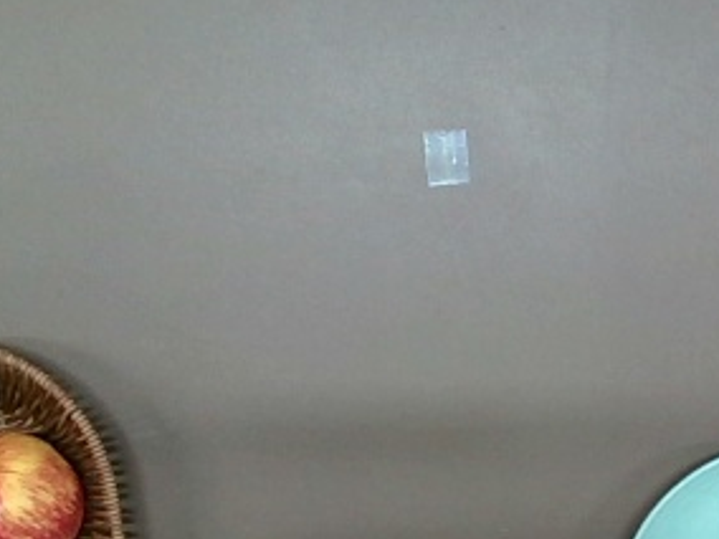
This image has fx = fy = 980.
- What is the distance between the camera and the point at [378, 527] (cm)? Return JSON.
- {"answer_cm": 57.5}
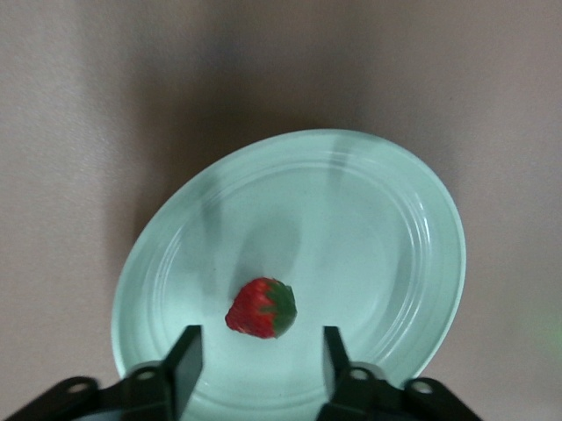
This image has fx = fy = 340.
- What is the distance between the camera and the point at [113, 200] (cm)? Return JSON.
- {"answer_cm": 16.1}
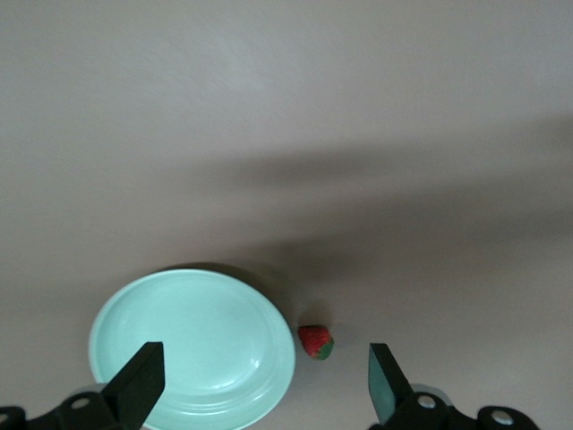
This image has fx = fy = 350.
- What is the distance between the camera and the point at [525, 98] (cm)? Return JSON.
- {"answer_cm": 31.4}
